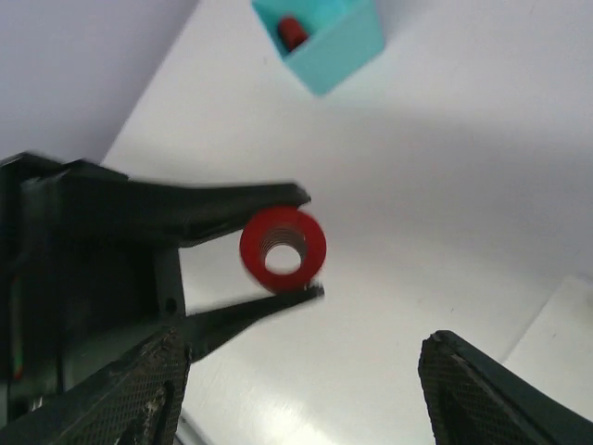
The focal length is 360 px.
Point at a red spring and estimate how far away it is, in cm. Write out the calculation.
Location: (279, 226)
Opposite edges: (253, 217), (313, 277)
Size in the image = sqrt((313 - 253)**2 + (277 - 217)**2) = 85 px
Actual size ~ 2.8 cm
Depth = focal length * actual size / size in the image = 360 * 2.8 / 85 = 11.9 cm
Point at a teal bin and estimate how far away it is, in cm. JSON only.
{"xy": [345, 31], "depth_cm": 35.0}
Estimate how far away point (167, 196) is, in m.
0.114
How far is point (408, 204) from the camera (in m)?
0.324
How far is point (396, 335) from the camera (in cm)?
28.8
